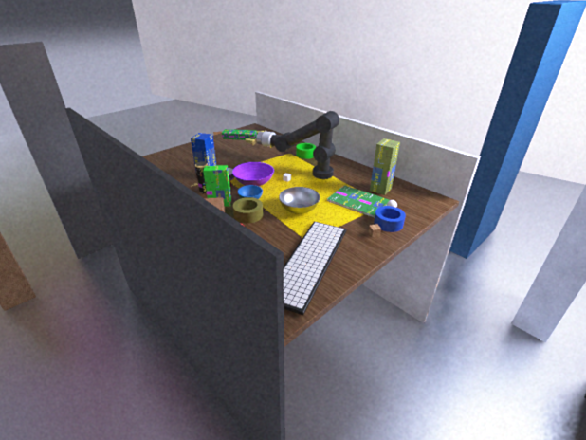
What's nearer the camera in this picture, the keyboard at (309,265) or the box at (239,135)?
keyboard
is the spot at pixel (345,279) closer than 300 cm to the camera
Yes.
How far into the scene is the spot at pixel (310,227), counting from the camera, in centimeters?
131
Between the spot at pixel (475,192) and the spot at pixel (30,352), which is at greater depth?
spot at pixel (475,192)
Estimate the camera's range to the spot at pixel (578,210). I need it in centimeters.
152
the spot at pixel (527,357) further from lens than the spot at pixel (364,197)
Yes.
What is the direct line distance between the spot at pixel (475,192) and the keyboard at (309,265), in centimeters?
155
